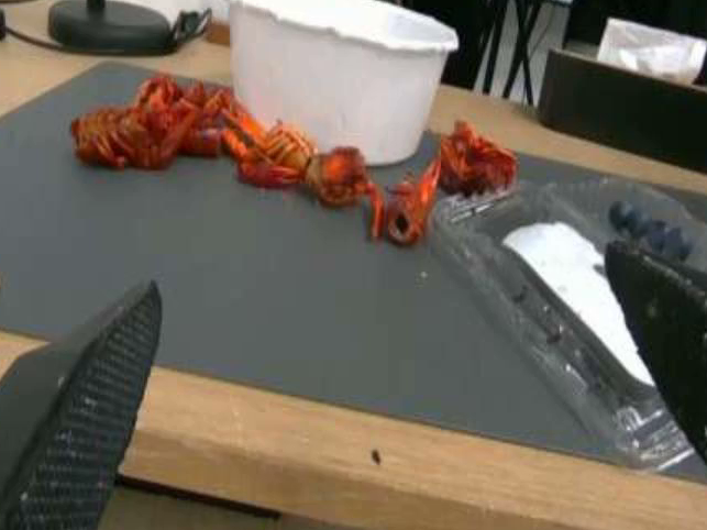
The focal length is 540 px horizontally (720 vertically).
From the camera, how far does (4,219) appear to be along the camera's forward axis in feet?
1.007

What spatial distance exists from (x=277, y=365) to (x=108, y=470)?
0.550ft

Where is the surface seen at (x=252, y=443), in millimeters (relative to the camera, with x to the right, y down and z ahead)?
(-42, 55, 221)

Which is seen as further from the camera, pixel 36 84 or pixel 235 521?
pixel 235 521

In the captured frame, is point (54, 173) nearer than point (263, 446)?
No

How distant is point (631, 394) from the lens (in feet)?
0.937

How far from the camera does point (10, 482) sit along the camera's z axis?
66 millimetres

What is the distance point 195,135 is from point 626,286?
1.204 feet

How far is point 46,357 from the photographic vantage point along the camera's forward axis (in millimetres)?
85

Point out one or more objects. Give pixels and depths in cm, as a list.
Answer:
- lid (577,282): 32.5 cm

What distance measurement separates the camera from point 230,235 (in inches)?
13.54

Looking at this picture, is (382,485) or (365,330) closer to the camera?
(382,485)

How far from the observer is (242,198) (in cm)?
38.6

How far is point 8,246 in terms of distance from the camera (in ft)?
0.942

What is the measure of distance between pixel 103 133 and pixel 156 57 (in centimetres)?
31.6

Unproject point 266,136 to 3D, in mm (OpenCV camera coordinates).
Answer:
(-71, -78, 429)

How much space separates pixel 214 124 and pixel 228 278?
0.522ft

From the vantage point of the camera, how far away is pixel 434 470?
0.752 ft
